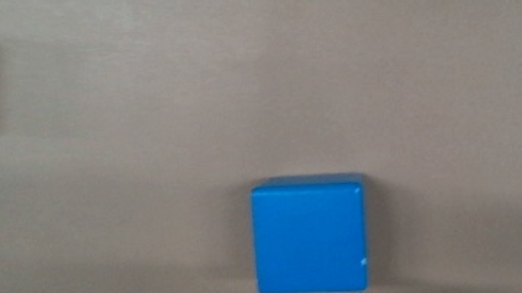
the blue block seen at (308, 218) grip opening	5.0 cm
